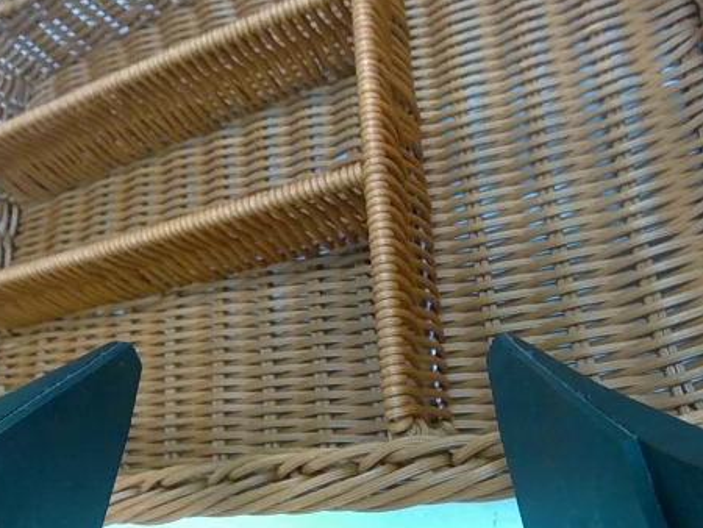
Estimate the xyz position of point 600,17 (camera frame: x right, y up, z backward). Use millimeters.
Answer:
(95, 94, -238)

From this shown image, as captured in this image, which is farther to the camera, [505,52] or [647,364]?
[505,52]

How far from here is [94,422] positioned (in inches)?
4.70

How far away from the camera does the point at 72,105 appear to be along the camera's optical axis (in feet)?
0.95

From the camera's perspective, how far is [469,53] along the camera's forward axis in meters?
0.26

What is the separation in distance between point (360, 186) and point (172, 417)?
0.14 metres

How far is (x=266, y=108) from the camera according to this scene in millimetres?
302

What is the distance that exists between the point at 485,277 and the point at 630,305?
0.05 metres

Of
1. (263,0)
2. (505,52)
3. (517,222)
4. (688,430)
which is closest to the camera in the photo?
(688,430)

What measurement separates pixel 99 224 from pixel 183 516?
0.20 metres

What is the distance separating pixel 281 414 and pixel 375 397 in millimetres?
42

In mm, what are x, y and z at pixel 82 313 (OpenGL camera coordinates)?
(-141, -26, -315)

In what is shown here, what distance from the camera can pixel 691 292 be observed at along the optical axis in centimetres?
19.2

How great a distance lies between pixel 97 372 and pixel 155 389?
0.17 m

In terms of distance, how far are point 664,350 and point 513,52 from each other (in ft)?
0.43

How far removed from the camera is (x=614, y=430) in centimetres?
8.7

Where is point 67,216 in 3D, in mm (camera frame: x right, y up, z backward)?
(-165, 28, -350)

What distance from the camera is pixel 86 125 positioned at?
0.30m

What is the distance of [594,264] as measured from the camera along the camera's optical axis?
21.0cm

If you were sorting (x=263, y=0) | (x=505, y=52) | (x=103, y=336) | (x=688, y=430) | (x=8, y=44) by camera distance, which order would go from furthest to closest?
(x=8, y=44) → (x=263, y=0) → (x=103, y=336) → (x=505, y=52) → (x=688, y=430)

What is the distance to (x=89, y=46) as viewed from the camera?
378mm

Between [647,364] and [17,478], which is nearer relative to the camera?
[17,478]

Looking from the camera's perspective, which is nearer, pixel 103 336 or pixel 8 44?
pixel 103 336
